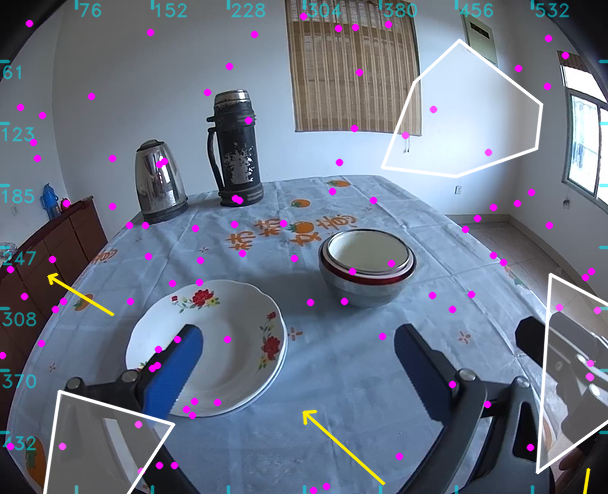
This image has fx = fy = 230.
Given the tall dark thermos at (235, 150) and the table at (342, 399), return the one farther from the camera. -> tall dark thermos
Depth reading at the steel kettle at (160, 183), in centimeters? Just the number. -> 57.0
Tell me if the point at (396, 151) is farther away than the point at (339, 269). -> Yep
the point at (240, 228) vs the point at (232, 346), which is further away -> point at (240, 228)
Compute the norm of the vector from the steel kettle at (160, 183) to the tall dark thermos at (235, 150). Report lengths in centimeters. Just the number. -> 24.9
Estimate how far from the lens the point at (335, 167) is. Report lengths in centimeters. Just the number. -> 187.6
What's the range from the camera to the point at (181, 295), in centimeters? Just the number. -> 26.9
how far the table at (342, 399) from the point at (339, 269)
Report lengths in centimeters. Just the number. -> 13.8
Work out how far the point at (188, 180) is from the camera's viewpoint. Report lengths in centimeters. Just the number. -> 177.4
